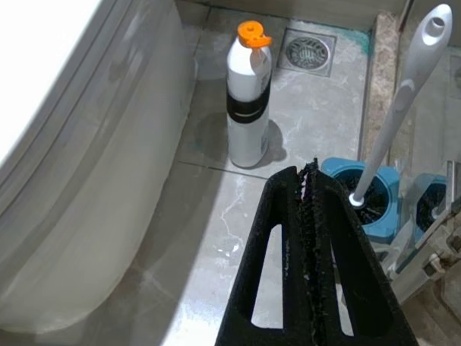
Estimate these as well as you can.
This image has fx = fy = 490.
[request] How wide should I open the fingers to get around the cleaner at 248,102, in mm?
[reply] 56 mm
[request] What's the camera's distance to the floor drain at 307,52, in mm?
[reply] 884 mm
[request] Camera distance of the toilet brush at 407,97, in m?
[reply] 0.421 m
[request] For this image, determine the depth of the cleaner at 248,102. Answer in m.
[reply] 0.635 m
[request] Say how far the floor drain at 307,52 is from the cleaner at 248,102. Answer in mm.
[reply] 306 mm
